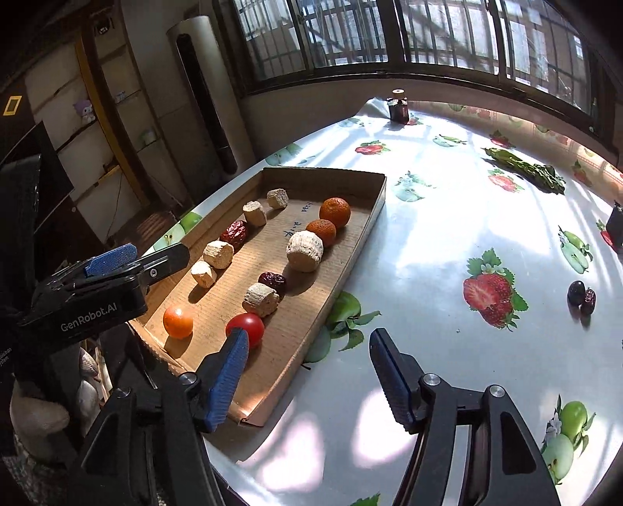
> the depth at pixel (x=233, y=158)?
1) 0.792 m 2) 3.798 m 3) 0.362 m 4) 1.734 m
4)
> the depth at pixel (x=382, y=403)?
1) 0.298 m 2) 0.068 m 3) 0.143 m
3)
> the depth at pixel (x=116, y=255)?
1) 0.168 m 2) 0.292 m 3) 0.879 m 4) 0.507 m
1)
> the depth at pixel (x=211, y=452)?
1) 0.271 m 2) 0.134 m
2)
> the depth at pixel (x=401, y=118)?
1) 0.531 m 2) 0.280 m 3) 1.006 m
1)
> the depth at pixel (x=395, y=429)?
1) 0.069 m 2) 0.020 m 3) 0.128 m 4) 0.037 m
3)
